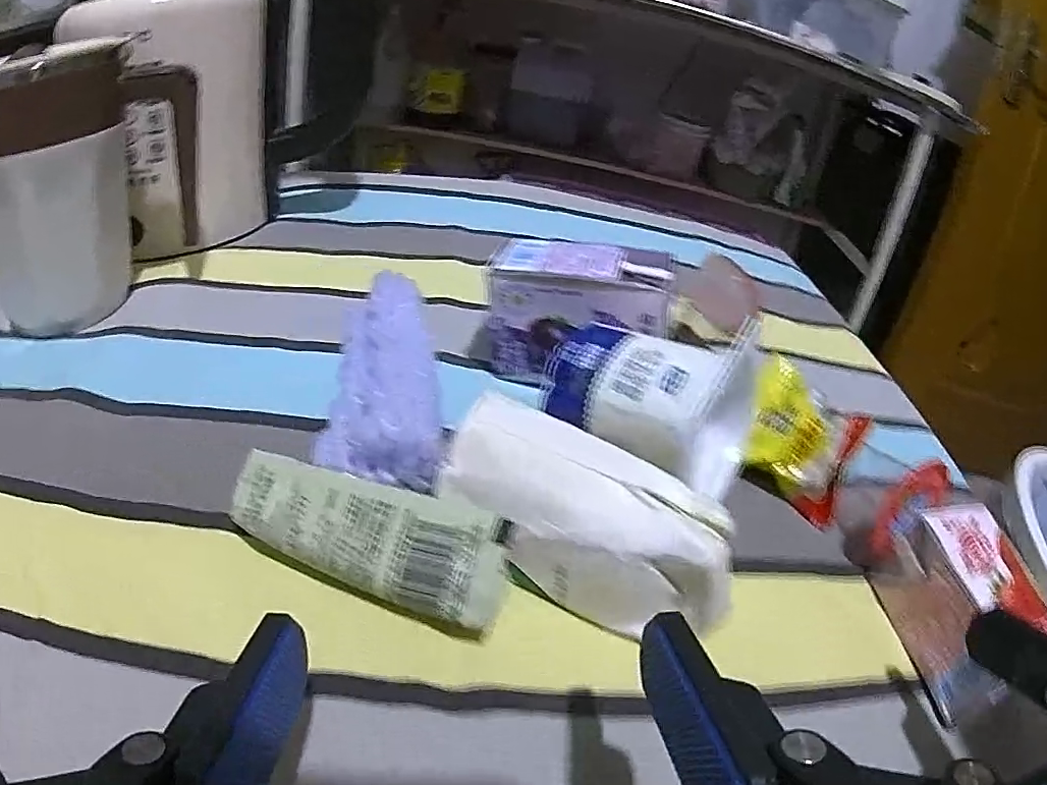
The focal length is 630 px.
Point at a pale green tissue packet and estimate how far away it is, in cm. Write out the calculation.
Pixel: (431, 557)
Edges: (356, 588), (386, 485)
Apparent span = sqrt((386 - 356)^2 + (588 - 485)^2) = 107 px
Actual span ≈ 3.0 cm
Depth = focal length * actual span / apparent span = 630 * 3.0 / 107 = 17.7 cm
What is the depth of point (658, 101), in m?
1.140
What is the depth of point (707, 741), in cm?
7.9
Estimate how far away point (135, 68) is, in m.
0.221
